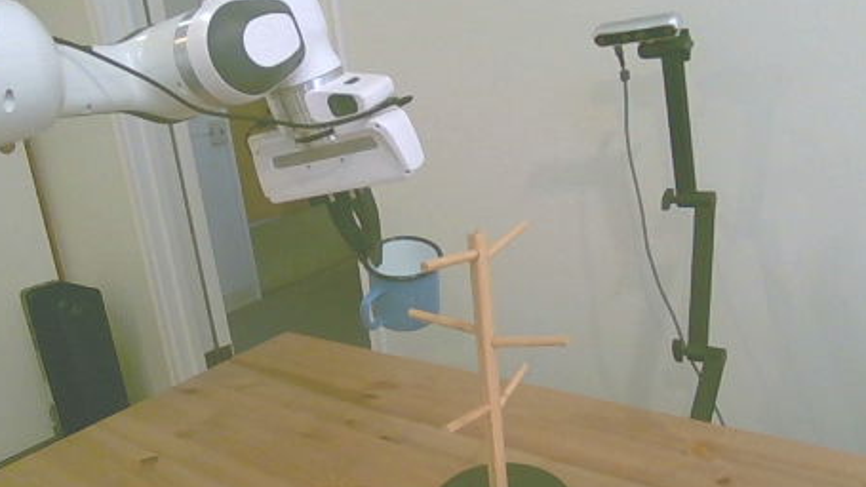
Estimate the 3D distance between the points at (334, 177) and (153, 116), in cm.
19.3
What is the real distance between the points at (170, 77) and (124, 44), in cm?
6.7
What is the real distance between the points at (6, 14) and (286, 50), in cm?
25.1
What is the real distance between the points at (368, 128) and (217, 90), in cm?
15.6
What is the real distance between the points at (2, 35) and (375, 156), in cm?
36.9
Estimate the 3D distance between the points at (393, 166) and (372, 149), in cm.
2.8
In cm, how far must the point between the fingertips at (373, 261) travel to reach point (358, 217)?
6.1
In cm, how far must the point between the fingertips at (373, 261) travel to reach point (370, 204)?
7.0
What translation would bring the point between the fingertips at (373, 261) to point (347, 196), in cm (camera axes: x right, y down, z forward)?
-2.8, -7.1, -4.0
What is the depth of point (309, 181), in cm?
82.7
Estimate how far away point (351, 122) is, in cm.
75.6
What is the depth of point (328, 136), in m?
0.78
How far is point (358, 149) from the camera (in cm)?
77.9
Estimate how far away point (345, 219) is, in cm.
83.9
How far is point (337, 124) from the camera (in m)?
0.76
